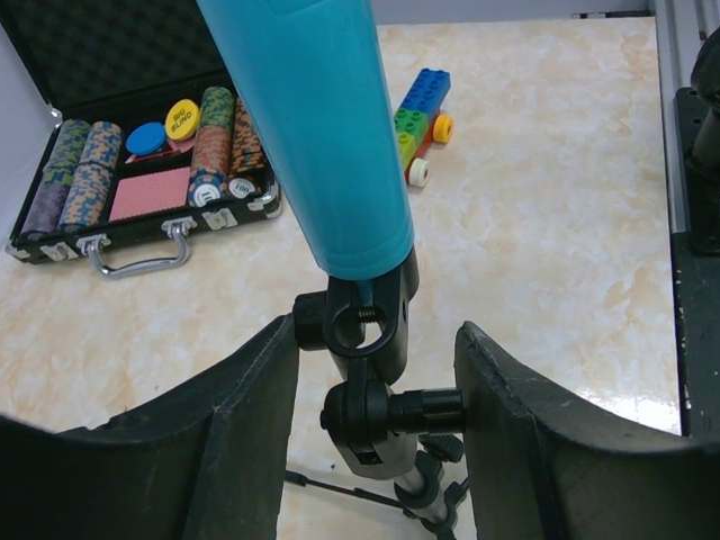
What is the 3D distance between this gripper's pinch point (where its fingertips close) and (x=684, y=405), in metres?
0.31

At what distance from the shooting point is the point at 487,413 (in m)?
0.08

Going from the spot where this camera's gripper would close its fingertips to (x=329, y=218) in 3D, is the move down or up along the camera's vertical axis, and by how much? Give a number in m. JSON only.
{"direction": "up", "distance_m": 0.032}

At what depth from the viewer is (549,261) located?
0.42m

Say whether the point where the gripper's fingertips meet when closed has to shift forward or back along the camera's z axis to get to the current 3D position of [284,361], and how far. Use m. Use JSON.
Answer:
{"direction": "back", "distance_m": 0.038}

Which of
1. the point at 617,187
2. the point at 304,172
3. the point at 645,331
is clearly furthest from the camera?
the point at 617,187

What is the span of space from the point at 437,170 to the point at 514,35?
0.24 metres

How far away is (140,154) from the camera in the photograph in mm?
587

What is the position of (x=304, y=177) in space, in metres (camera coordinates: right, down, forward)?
(-0.013, -0.022, 0.115)

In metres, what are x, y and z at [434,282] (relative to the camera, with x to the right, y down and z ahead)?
(0.067, 0.012, 0.433)

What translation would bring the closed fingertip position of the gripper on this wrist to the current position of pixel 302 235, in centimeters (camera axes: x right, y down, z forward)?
(-6.3, -5.4, 34.6)

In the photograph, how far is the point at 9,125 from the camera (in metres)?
0.61

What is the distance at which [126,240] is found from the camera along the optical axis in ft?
1.68

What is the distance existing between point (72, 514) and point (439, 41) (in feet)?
2.21

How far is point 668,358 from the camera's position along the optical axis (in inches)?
14.02

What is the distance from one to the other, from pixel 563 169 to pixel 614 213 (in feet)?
0.22

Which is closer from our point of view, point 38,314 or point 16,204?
point 38,314

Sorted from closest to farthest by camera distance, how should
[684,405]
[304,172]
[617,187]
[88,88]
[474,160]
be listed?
[304,172] < [684,405] < [617,187] < [474,160] < [88,88]

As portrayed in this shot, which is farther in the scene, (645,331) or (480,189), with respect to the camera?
(480,189)

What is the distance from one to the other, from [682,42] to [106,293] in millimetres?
680

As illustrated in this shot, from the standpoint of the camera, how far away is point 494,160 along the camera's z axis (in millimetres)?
493

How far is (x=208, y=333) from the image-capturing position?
45.6 centimetres

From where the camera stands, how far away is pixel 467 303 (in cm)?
41.6

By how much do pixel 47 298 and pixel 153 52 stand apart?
1.041ft

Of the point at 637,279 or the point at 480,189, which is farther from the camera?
the point at 480,189

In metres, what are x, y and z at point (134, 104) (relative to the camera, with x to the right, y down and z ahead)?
(-0.286, -0.211, 0.622)

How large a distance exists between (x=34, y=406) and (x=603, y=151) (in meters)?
0.59
